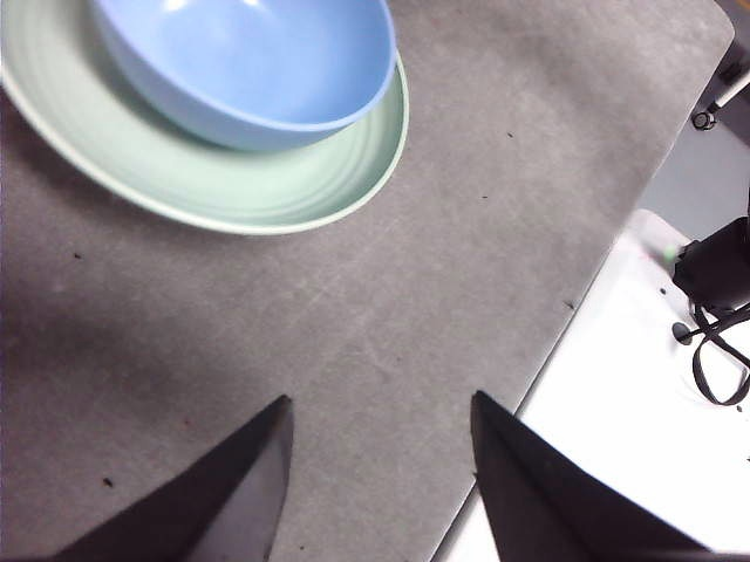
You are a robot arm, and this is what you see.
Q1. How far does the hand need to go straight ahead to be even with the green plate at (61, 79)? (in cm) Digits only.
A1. 19.8

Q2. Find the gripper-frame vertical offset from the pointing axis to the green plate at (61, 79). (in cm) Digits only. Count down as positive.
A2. -7.3

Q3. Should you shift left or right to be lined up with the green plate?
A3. left

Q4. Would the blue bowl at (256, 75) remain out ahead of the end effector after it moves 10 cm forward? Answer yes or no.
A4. yes

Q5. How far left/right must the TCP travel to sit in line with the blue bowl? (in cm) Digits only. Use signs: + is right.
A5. -8.3

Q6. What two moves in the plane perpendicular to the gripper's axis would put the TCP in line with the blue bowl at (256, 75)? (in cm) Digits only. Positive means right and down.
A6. [-8.3, -7.5]

